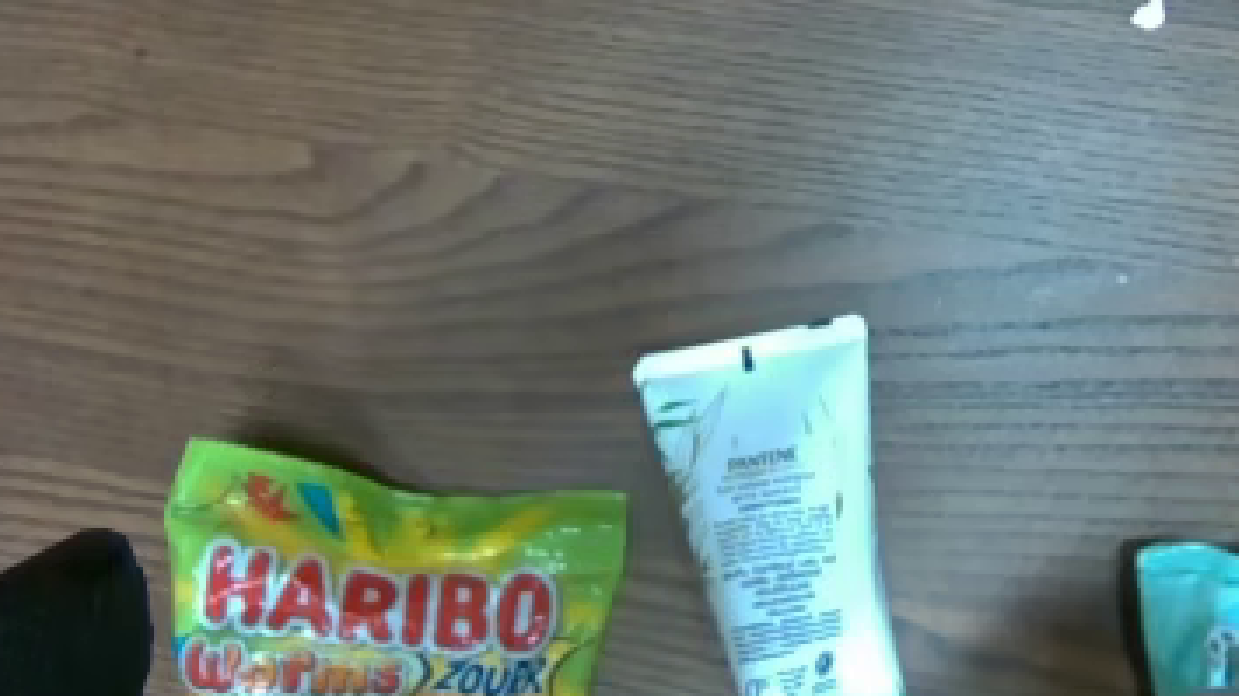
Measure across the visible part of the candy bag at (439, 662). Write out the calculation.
True size ≈ 12.7 cm
Edge pixels: (176, 628), (589, 682)
Size in the image = √((589 − 176)² + (682 − 628)²) = 417 px
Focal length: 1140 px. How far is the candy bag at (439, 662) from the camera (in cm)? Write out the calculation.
Depth = focal length × true size ÷ size in the image = 1140 × 12.7 ÷ 417 = 34.7 cm
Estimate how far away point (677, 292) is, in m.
0.385
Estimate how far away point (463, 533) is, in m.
0.367
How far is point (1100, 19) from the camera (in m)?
0.384
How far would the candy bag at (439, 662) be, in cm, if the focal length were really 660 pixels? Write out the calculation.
Depth = focal length × true size ÷ size in the image = 660 × 12.7 ÷ 417 = 20.1 cm
